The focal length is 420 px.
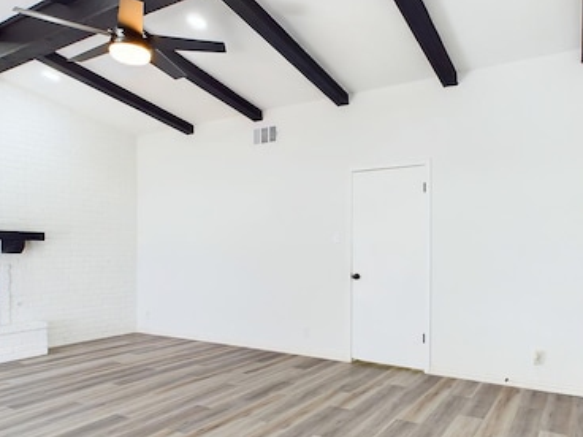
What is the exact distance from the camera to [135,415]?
328 centimetres

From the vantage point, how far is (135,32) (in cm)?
310

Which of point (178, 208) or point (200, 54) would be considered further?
point (178, 208)

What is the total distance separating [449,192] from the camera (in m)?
4.06

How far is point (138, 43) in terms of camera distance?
10.1 ft

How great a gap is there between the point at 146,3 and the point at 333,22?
1.46m

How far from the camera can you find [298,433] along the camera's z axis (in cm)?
281

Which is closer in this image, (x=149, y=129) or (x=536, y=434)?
(x=536, y=434)

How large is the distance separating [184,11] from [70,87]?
102 inches

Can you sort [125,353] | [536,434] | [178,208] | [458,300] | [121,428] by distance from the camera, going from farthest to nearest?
[178,208]
[125,353]
[458,300]
[121,428]
[536,434]

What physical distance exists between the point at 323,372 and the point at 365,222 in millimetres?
1687

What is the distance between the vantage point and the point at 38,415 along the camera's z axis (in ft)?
11.1

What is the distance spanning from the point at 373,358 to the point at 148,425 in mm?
2379

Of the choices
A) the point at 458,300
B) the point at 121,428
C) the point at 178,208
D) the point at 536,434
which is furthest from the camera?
the point at 178,208

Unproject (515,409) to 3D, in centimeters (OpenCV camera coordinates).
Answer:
(180, 153, 302)

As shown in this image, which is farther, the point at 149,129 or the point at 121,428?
the point at 149,129

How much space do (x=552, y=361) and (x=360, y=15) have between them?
343 centimetres

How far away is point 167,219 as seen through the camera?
6.59 meters

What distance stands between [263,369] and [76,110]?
4478 mm

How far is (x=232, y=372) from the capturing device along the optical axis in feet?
14.2

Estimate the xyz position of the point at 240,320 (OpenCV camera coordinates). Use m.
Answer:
(-0.64, 1.38, 5.62)

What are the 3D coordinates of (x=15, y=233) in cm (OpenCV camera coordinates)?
(-319, 21, 545)

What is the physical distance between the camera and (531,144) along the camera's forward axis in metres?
3.62
